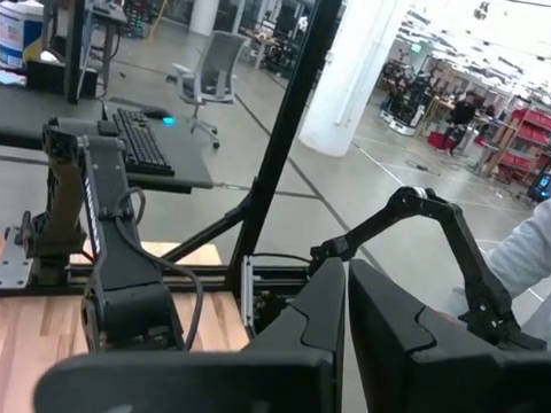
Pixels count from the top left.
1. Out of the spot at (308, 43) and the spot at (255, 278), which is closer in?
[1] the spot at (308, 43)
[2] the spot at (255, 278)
1
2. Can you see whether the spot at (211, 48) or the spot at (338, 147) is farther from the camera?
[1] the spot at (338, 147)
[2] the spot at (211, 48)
1
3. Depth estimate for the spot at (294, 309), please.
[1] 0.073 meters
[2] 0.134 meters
1
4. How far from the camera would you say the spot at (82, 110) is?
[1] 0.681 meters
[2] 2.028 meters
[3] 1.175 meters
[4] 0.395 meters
3
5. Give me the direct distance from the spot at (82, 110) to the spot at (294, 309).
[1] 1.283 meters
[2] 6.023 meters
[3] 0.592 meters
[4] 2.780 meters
1
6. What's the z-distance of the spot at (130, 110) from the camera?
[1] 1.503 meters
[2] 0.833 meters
1
